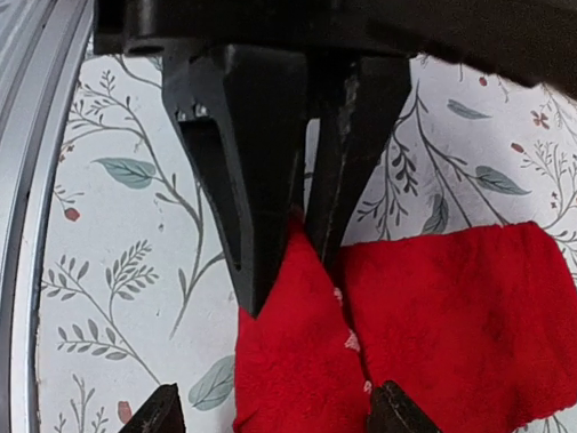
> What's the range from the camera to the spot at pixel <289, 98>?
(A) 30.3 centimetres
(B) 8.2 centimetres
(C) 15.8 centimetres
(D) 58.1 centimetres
(B) 8.2 centimetres
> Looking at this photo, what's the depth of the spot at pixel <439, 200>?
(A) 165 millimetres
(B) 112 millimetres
(A) 165 millimetres
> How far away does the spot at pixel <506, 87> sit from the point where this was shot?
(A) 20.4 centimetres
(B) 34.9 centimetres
(A) 20.4 centimetres
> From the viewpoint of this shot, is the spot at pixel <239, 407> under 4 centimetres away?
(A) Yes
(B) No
(B) No
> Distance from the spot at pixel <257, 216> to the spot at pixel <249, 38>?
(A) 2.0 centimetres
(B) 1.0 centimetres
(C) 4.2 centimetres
(C) 4.2 centimetres
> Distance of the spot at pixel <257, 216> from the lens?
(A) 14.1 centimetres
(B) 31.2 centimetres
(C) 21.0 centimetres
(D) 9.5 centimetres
(D) 9.5 centimetres
